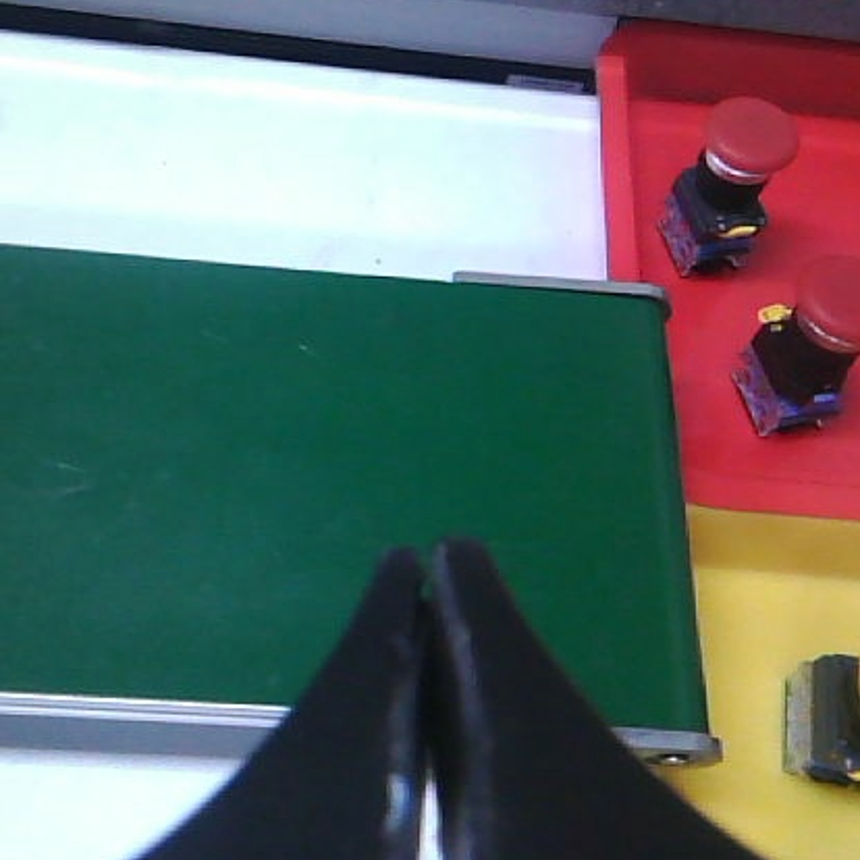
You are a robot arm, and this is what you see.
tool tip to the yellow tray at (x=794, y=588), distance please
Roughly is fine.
about 0.30 meters

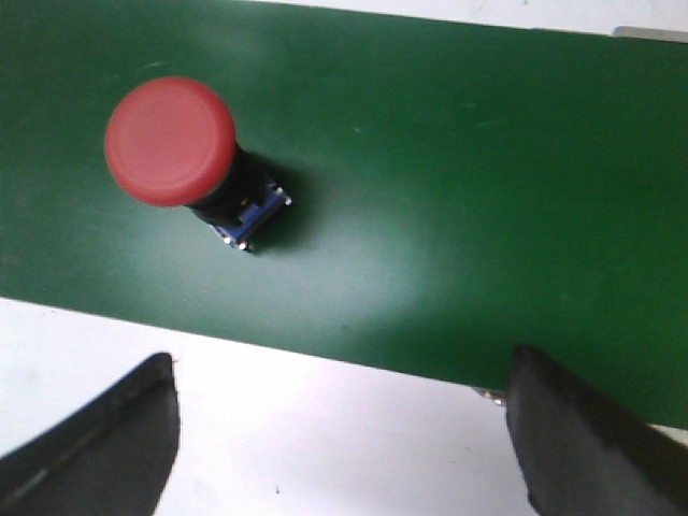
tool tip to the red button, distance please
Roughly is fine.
about 0.08 meters

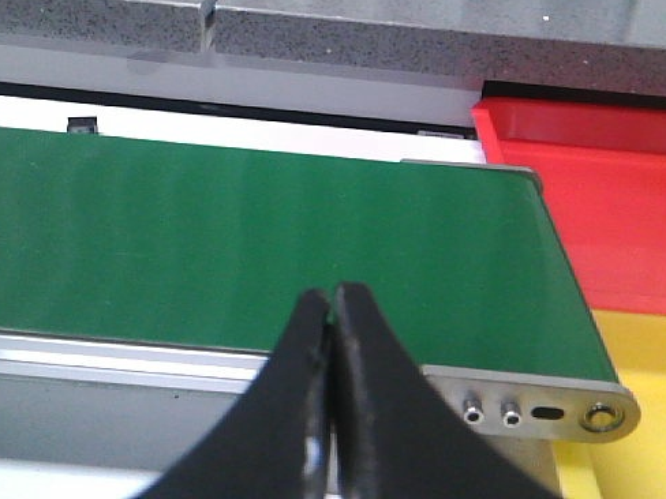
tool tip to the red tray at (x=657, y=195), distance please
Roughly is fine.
about 0.45 meters

